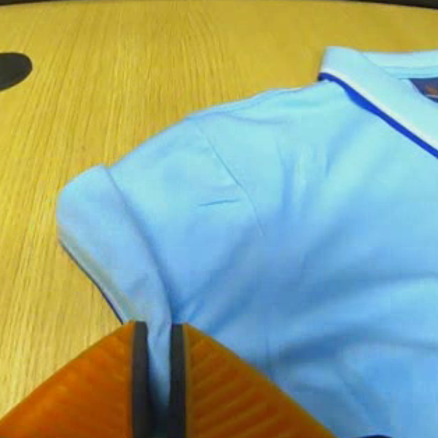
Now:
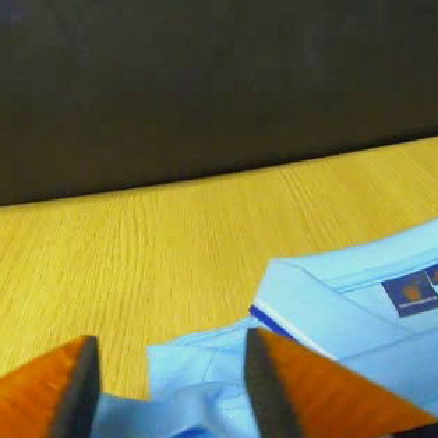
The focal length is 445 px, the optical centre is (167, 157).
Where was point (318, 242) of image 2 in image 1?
[356, 52]
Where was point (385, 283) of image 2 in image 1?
[412, 79]
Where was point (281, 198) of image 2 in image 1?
[323, 22]
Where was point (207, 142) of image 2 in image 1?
out of view
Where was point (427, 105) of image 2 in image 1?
out of view
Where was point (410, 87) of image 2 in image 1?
out of view
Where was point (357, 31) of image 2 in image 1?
out of view
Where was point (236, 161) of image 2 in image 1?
out of view
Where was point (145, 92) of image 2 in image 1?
out of view
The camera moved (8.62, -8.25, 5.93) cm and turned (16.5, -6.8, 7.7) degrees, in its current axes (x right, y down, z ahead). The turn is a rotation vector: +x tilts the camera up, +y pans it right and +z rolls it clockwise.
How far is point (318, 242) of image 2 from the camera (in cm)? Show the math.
In image 1: (356, 52)
Lens distortion: too large to triangulate
Depth ≈ 25.8 cm
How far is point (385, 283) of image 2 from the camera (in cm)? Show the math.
In image 1: (412, 79)
Lens distortion: too large to triangulate
Depth ≈ 20.7 cm
